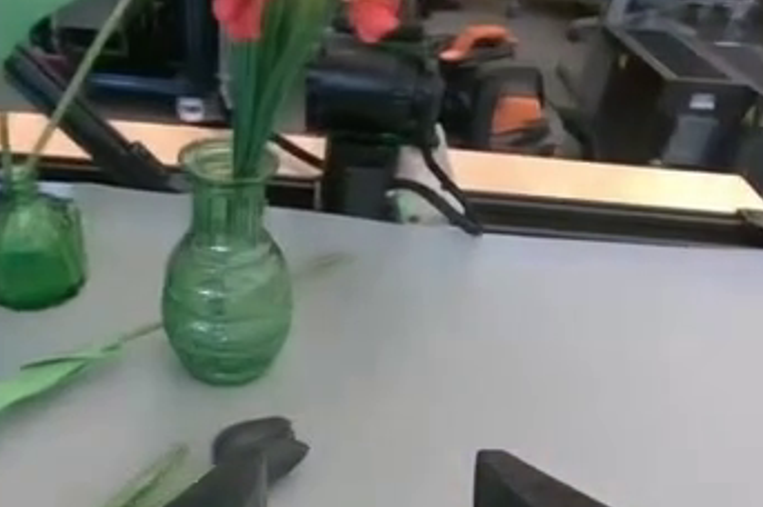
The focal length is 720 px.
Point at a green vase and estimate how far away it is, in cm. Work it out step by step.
Position in the image: (228, 305)
Edges: (228, 141), (228, 383)
Apparent size = 383 − 141 = 242 px
Actual size ≈ 13.2 cm
Distance = focal length × actual size / apparent size = 720 × 13.2 / 242 = 39.3 cm
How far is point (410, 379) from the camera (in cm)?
43.2
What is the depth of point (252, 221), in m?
0.37
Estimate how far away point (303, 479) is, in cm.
37.1
